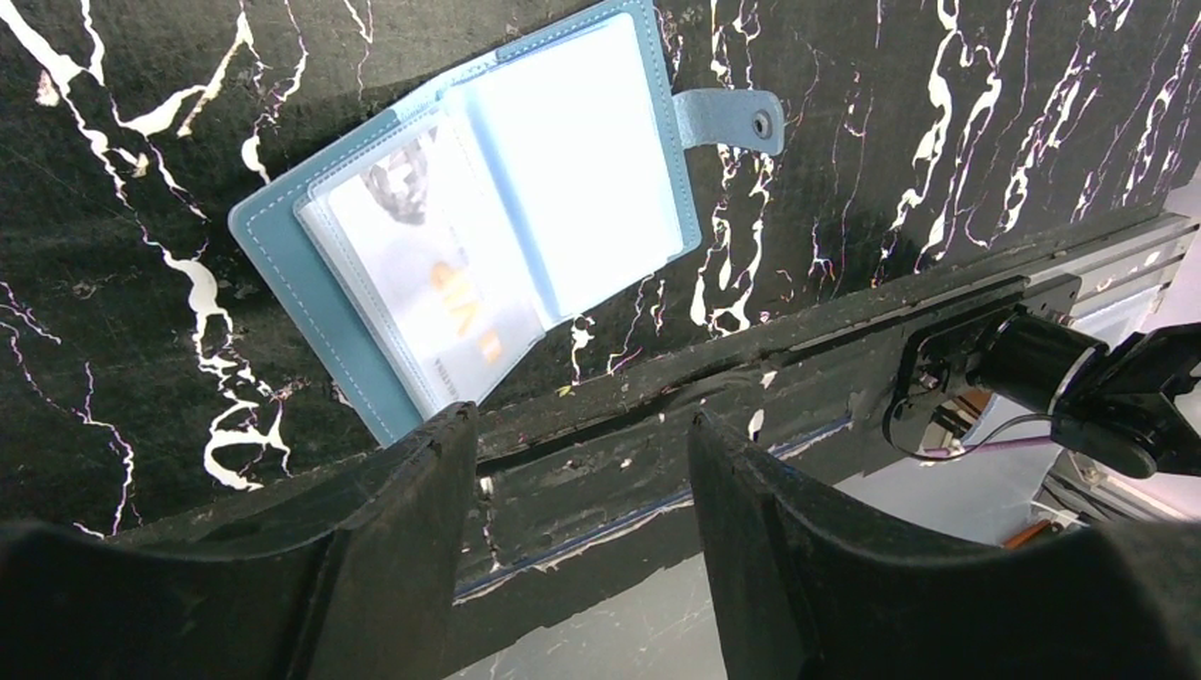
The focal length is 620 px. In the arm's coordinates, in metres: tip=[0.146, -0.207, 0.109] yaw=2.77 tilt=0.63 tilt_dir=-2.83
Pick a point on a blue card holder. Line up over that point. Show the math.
Blue card holder: at (452, 206)
Going straight down, the gripper lands at: (474, 307)
Error right in the image ≈ -0.002 m
Error up in the image ≈ 0.033 m
Image right, in the arm's axes = (cos(yaw), sin(yaw)) = (cos(2.77), sin(2.77)) = (-0.932, 0.363)
Image up, in the arm's axes = (-sin(yaw), cos(yaw)) = (-0.363, -0.932)
Move = error right × image right + error up × image up = -0.002 × (-0.932, 0.363) + 0.033 × (-0.363, -0.932) = (-0.010, -0.031) m
Goal = tip + move = (0.146, -0.207) + (-0.010, -0.031) = (0.136, -0.238) m
Length of the move = √((-0.010)² + (-0.031)²) = 0.033 m
Lined up to begin with (within 0.02 m)? 0.033 ≥ 0.02, so no
